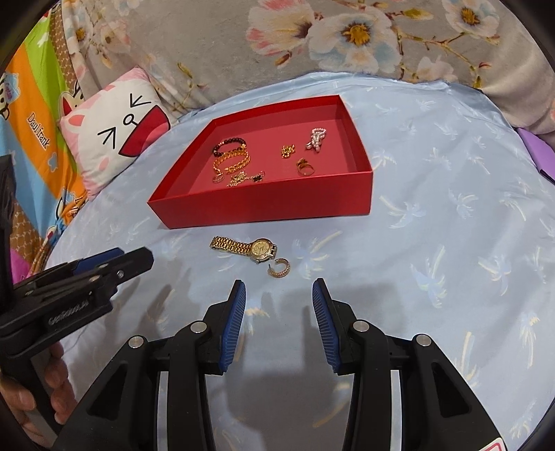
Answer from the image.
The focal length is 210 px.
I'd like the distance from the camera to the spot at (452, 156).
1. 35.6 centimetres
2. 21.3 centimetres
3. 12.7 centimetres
2
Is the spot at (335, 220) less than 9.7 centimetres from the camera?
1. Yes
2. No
2
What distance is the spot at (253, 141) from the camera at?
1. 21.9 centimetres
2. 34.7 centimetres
2
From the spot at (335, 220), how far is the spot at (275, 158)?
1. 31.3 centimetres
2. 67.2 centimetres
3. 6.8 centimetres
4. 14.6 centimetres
4
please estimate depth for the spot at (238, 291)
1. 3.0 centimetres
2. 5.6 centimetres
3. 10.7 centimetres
3
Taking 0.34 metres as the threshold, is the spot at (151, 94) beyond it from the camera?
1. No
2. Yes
2
